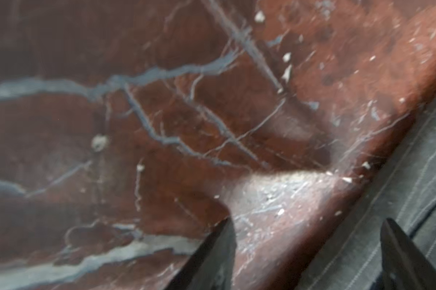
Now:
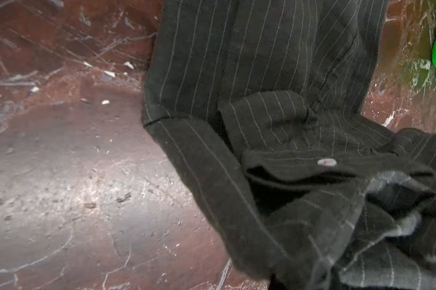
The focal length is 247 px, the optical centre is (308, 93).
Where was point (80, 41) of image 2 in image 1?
[326, 148]
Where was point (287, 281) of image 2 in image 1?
on the gripper
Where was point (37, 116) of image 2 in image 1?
[279, 240]
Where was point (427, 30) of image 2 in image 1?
out of view
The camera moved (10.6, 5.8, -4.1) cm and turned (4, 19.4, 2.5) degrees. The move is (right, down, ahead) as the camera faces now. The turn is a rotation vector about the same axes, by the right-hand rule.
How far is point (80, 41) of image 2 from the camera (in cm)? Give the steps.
In image 1: (326, 148)
Lens distortion: small
With the camera's turn undone = (326, 148) rotated by (-4, -19.4, -2.5) degrees = (243, 170)
Disparity in x = 243 - 80 = 163 px
Pixels from centre = 243 - 308 = -65 px
Depth = (focal length * move right - pixels from centre * move ahead) / disparity = (247 * 10.6 - (-65) * (-4.1)) / 163 = (2618.2 - 266.5) / 163 = 2351.7 / 163 = 14.4 cm
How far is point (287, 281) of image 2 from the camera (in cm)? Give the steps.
In image 1: it moves with the camera, so can't triangulate
Depth ≈ 6.4 cm
